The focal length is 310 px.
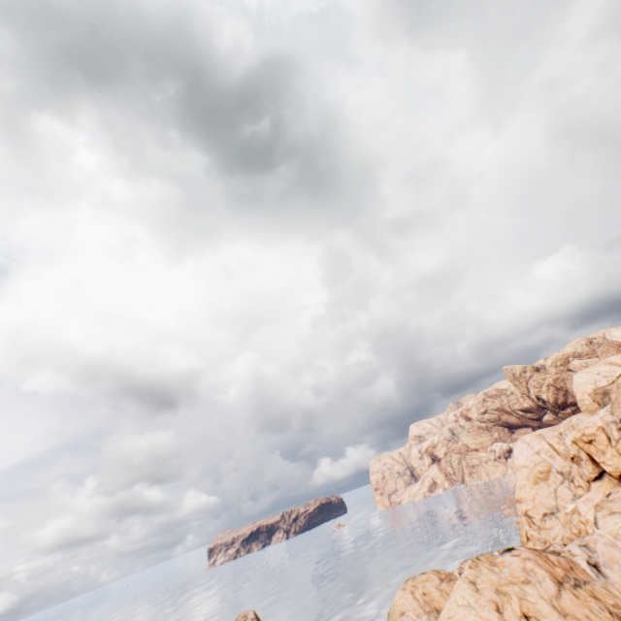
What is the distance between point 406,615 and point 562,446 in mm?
55293

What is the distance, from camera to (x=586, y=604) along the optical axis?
1948 centimetres

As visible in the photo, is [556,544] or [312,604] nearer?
[556,544]

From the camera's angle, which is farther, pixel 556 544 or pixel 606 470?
pixel 606 470

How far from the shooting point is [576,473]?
181ft

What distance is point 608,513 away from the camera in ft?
93.6

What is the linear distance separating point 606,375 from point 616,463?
101 feet

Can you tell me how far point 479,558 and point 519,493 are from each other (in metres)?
61.7

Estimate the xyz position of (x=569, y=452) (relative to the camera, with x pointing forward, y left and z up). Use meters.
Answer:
(56.41, -46.98, -25.82)

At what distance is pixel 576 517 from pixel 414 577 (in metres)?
28.8

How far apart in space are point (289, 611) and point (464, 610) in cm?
8151

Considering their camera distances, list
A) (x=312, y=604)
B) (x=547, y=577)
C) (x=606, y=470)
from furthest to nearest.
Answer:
(x=312, y=604) > (x=606, y=470) > (x=547, y=577)

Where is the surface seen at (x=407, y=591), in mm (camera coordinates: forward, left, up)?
(41500, -12904, -37545)

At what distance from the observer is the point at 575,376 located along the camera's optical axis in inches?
2879

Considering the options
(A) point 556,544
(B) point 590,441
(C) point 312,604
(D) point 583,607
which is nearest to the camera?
(D) point 583,607

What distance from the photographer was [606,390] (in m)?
59.2

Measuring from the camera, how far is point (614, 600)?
19844 millimetres

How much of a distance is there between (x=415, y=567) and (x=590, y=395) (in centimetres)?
5790

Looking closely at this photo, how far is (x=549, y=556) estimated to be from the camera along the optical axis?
2256 cm

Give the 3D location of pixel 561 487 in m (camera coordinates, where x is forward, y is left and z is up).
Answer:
(63.47, -51.27, -36.20)

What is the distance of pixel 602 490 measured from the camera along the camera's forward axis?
49.2 meters

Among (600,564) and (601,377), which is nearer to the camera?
(600,564)

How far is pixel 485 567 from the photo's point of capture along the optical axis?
2292 centimetres
